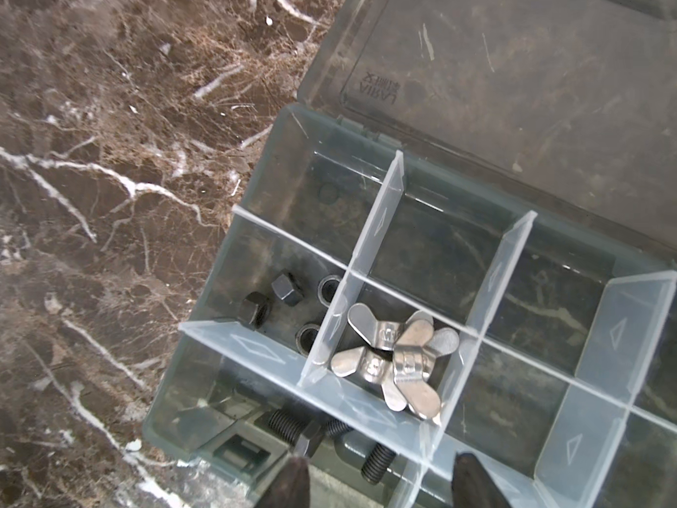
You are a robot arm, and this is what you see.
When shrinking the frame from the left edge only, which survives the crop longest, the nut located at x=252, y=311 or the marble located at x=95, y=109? the nut
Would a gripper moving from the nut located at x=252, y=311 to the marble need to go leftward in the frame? yes
